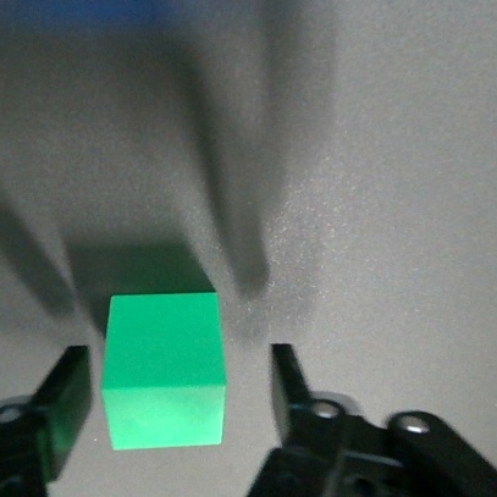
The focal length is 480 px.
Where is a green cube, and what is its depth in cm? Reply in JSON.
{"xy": [165, 375], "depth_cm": 13.4}
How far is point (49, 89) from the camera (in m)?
0.11
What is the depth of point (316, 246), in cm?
14.7
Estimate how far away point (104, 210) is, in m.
0.13
